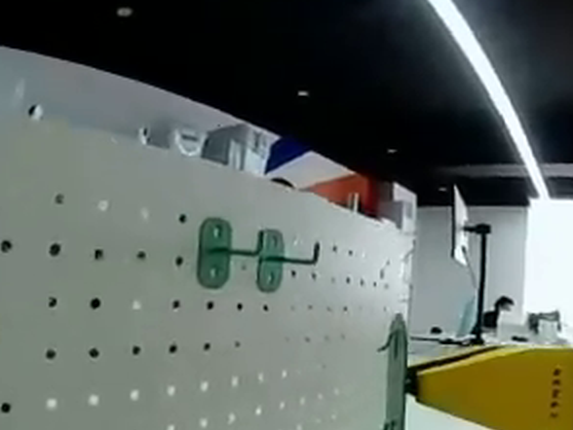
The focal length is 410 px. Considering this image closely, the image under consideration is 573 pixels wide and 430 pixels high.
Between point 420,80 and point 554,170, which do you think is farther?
point 554,170

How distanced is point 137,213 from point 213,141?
2.939m

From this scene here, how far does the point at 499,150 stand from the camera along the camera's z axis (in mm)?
4247

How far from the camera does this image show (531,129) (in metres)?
3.640

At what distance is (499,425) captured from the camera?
0.293 feet

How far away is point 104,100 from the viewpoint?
2.695 m

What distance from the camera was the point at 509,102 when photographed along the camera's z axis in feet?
9.215

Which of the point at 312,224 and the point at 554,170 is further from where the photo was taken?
the point at 554,170

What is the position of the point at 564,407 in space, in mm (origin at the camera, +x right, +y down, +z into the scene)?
(74, 46, 82)

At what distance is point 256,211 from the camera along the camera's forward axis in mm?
287

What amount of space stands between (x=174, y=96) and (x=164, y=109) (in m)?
0.166

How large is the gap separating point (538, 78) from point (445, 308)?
310.8cm

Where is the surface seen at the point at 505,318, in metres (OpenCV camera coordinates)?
(2.208, 0.924, 3.634)

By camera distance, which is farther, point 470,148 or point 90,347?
point 470,148

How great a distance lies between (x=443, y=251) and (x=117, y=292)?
536.8cm

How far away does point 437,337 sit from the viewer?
2029 mm

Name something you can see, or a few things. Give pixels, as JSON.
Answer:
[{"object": "green hook", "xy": [394, 394]}]

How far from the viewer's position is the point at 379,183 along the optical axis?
17.022 ft
